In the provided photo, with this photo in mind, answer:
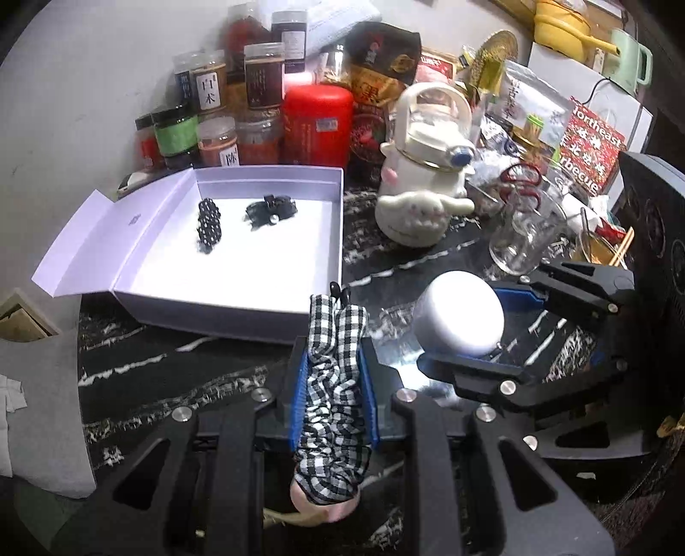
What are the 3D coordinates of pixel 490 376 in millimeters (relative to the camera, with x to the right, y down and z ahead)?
(69, 45, 94)

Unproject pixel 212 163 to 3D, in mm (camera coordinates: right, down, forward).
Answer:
(-176, -161, 328)

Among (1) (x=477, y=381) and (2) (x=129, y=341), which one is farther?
(2) (x=129, y=341)

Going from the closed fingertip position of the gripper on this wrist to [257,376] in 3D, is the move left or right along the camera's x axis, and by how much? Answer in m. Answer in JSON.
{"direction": "left", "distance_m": 0.068}

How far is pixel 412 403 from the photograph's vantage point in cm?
7.3

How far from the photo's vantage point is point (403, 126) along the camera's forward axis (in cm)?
22.6

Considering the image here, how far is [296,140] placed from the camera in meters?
0.335

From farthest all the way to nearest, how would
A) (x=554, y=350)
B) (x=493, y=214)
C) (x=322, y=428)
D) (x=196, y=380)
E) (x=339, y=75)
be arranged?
(x=493, y=214)
(x=339, y=75)
(x=554, y=350)
(x=196, y=380)
(x=322, y=428)

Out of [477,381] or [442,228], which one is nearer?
[477,381]

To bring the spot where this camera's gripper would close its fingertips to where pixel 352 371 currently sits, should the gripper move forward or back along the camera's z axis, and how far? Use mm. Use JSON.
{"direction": "back", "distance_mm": 26}

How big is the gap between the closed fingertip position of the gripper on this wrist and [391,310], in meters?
0.151

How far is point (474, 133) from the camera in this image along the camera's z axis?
0.315 metres

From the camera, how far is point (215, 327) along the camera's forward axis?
223mm

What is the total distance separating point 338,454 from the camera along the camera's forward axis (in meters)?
0.088

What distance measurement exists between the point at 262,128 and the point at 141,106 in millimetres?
273

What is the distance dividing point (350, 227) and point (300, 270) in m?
0.100

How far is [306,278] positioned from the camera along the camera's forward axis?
11.22 inches

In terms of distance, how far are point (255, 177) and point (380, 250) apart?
0.202 meters

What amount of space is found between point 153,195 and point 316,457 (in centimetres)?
37.8

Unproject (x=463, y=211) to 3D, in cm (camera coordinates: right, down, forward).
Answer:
(13.3, -6.5, 24.4)

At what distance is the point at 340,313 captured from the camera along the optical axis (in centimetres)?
11.8

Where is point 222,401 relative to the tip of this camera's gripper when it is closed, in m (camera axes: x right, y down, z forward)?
(-0.098, 0.077, 0.066)

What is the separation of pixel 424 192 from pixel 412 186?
15mm

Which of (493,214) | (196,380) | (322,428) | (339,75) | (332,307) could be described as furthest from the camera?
(493,214)

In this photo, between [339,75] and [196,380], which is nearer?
[196,380]

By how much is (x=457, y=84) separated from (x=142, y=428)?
83.9cm

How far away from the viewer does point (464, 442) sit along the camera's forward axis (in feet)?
0.205
